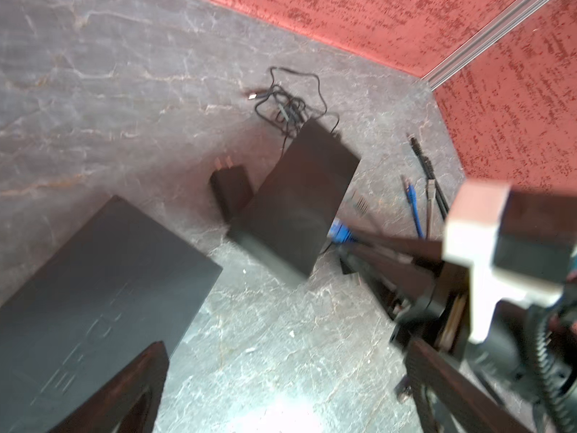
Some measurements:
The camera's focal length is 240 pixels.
Depth to the surface at (281,68), please. Round it. Answer in a sentence.
Relative to the camera, the surface at (281,68) sits at a depth of 0.38 m.
distance the surface at (515,346) and the surface at (258,381)
Round it. Answer in a sentence.
The surface at (258,381) lies at a distance from the surface at (515,346) of about 0.20 m.
What is the distance between the camera and the surface at (109,392)? Round it. Answer in a sentence.
From the lens, the surface at (109,392) is about 0.07 m away.
Need depth of the surface at (515,346) from the camera. Round it. Answer in a sentence.
In this image, the depth of the surface at (515,346) is roughly 0.16 m.
how far away is the surface at (266,345) from the camera in this shot
Round it. Answer in a sentence.
The surface at (266,345) has a depth from the camera of 0.24 m.
Tell me the distance from the viewpoint to the surface at (147,248). Round it. Answer in a sentence.
From the look of it, the surface at (147,248) is 0.19 m from the camera.
